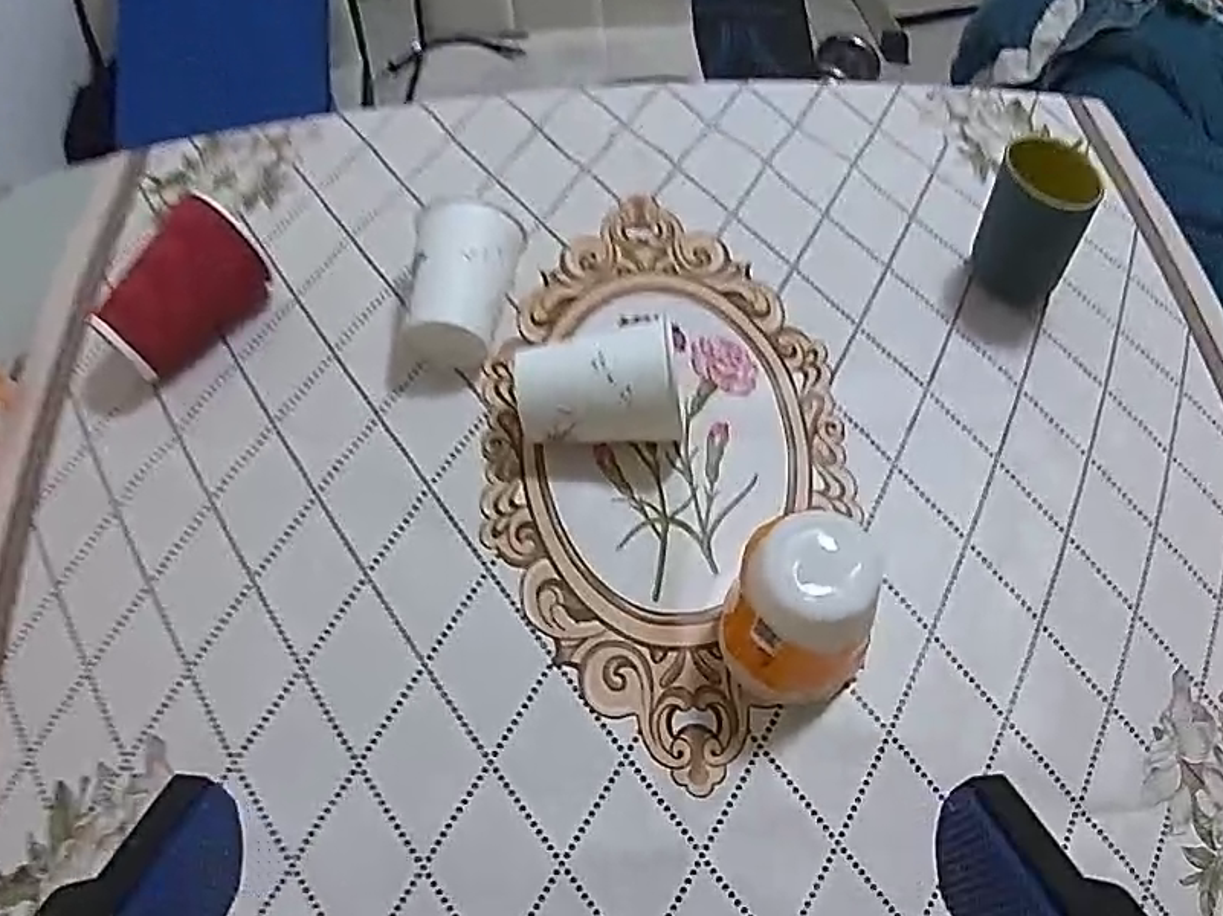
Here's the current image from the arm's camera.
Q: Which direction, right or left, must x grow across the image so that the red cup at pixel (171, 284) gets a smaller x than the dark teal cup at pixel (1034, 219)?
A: right
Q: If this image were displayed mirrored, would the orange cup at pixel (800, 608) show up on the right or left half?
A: left
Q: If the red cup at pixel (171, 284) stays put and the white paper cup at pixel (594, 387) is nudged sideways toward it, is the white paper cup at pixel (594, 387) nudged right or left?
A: left
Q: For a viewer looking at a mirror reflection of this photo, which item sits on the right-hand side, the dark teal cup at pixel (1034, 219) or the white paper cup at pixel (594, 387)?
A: the white paper cup
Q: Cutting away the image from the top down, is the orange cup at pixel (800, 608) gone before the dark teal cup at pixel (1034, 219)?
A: no
